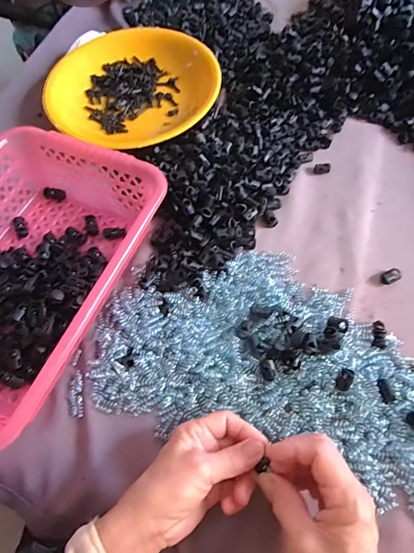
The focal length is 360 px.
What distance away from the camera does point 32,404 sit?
0.29m

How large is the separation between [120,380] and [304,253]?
0.24 m

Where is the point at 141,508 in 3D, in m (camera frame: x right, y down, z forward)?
(-0.046, 0.164, 0.257)

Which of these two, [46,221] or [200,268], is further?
[46,221]

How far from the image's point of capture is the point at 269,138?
48.6 centimetres

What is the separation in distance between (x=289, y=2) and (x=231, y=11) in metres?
0.12

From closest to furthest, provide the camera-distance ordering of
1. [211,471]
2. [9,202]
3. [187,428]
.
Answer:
[211,471]
[187,428]
[9,202]

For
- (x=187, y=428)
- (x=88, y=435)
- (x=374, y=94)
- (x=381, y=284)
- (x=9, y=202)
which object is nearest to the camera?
(x=187, y=428)

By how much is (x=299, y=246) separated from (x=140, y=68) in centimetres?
38.1

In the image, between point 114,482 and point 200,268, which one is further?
point 200,268

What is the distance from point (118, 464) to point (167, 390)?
0.245 feet

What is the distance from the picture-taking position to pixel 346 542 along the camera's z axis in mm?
226

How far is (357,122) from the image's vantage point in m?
0.51

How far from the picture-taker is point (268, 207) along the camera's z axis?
0.44 meters

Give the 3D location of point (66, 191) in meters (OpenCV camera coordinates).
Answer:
(-0.180, -0.109, 0.465)

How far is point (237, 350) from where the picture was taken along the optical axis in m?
0.36

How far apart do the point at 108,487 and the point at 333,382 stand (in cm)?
21.9

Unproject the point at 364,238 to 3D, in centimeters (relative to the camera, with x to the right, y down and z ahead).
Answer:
(18.6, -4.4, 42.6)

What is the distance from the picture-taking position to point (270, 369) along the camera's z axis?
342mm

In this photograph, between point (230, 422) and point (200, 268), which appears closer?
point (230, 422)

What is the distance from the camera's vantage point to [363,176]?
1.507 feet

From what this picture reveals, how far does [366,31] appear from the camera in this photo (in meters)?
0.50

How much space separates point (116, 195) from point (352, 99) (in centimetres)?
35.2
